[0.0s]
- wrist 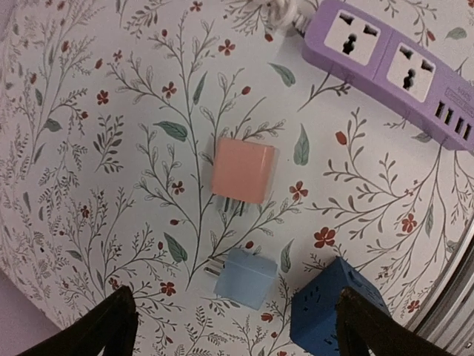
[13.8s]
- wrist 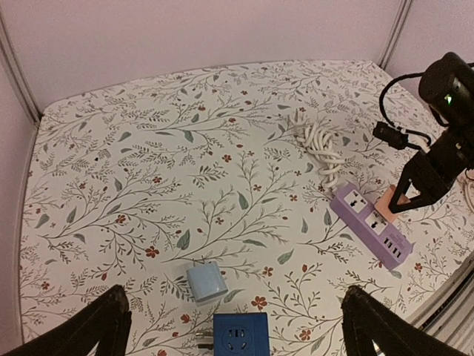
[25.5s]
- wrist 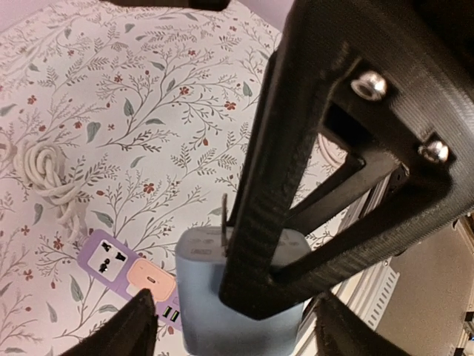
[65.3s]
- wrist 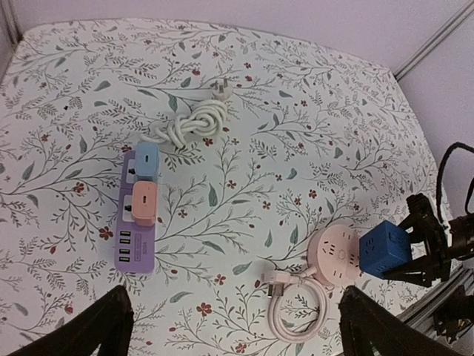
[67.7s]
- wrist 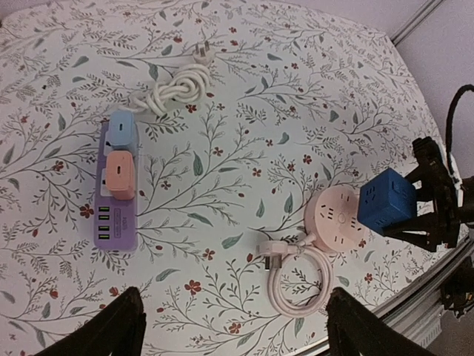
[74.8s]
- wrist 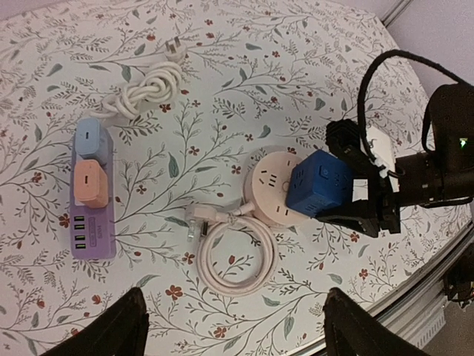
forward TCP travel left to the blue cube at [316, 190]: 0.17 meters
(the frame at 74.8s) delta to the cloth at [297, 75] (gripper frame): right by 0.11 meters, up by 0.07 meters, forward by 0.41 meters
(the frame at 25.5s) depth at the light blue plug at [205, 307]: 0.07 meters
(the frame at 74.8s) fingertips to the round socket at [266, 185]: 0.24 meters
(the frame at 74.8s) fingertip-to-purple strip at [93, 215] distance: 0.22 meters
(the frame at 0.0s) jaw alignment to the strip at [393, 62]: right by 0.11 meters, up by 0.10 meters
